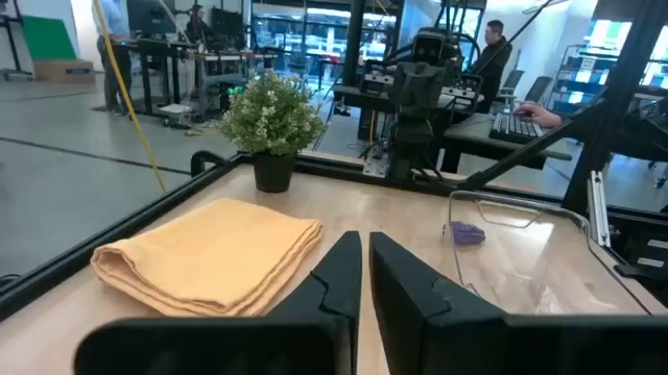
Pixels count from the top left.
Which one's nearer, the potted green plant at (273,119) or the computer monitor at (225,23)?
potted green plant
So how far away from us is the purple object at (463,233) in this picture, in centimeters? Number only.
53.7
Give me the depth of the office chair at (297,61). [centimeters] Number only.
439.8
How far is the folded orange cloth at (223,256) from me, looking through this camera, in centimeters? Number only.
41.0
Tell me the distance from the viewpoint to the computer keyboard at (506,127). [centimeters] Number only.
104.6
